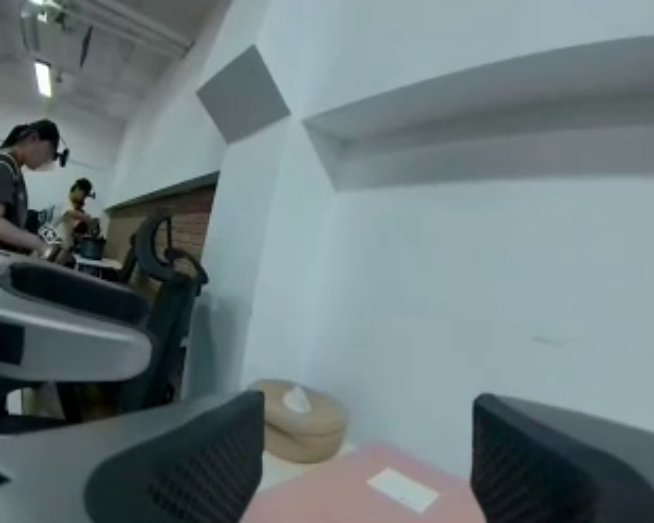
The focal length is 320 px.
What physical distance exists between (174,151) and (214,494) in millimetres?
2000

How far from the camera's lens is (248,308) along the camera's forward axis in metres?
0.758

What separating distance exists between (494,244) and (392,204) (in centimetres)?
27.0

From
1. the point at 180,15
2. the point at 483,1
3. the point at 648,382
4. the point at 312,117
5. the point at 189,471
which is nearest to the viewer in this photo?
the point at 189,471

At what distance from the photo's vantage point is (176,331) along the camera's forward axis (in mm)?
672

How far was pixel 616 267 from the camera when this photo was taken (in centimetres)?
39.1

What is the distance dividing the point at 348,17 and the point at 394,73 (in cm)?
35.1

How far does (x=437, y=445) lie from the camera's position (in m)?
0.557

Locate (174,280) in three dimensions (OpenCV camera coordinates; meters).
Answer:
(-0.392, 0.051, 0.798)

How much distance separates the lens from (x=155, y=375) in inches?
24.93

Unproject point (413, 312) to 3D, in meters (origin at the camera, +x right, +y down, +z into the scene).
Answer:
(0.181, 0.109, 0.652)

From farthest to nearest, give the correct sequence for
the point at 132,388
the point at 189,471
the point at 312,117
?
the point at 312,117 → the point at 132,388 → the point at 189,471

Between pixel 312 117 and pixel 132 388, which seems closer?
pixel 132 388

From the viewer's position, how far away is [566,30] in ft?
1.134

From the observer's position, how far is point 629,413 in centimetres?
33.9

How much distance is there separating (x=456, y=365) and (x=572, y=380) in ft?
0.694

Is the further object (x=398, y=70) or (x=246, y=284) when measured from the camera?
(x=246, y=284)

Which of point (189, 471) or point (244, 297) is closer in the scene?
point (189, 471)

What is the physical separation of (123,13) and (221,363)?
2855 mm

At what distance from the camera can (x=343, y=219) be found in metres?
0.848

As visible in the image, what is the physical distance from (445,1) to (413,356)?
0.765 m

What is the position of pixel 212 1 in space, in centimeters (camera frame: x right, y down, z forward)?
(-99.2, -208.2, 210.1)

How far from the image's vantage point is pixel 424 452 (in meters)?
0.572
